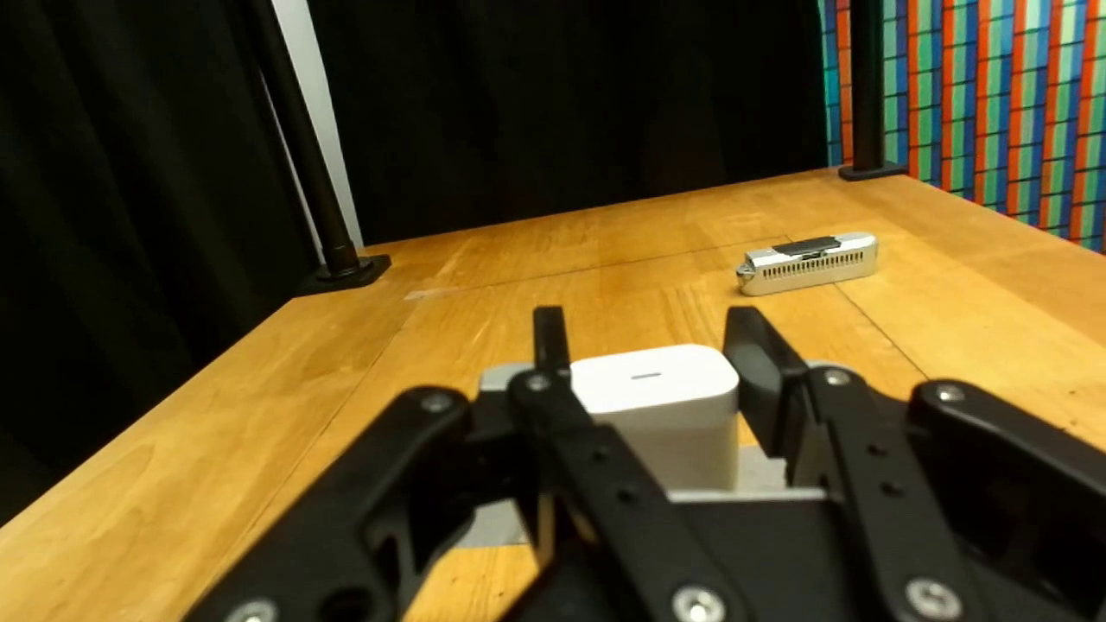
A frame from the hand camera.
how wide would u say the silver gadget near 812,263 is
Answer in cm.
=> About 3.0 cm
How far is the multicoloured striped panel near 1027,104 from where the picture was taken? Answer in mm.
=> About 821 mm
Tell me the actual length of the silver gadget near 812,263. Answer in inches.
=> About 3.6 in
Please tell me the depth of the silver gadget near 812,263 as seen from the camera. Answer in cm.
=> About 41.4 cm
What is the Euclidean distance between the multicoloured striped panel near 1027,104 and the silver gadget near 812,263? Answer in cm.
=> About 64.6 cm
